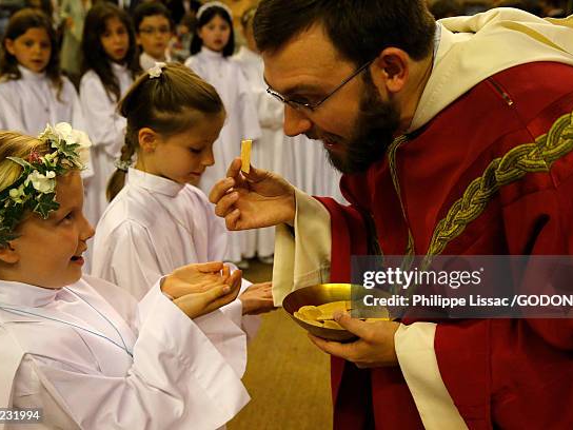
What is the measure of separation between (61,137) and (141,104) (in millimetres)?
953

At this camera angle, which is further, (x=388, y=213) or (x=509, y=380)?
(x=388, y=213)

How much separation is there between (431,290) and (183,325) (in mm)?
643

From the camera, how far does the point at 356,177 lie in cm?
218

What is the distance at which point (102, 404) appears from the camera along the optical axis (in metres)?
1.79

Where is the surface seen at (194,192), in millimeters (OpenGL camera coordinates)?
(-375, 92, -3072)

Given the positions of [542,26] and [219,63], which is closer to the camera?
[542,26]

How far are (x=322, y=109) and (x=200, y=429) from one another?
2.83ft

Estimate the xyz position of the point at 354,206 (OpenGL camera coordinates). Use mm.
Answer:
(204, 27, -2254)

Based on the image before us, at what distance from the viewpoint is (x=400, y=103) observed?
1.78m

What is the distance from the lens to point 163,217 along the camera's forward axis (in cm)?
283

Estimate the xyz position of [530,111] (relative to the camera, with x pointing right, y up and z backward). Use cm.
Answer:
(51, 22, -157)

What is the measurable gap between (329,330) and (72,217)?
723mm

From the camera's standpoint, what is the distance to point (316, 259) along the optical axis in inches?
85.7

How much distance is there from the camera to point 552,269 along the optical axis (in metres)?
1.50

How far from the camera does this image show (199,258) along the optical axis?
118 inches

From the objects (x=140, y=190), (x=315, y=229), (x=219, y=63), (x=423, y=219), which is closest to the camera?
(x=423, y=219)

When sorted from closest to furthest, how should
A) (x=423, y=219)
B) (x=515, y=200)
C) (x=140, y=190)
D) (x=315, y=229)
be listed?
(x=515, y=200)
(x=423, y=219)
(x=315, y=229)
(x=140, y=190)

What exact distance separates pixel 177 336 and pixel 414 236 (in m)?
0.66

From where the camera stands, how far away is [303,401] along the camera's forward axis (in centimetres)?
371

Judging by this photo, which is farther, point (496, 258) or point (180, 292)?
point (180, 292)

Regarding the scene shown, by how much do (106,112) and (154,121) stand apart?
8.94ft

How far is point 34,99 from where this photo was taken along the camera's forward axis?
5.35 metres
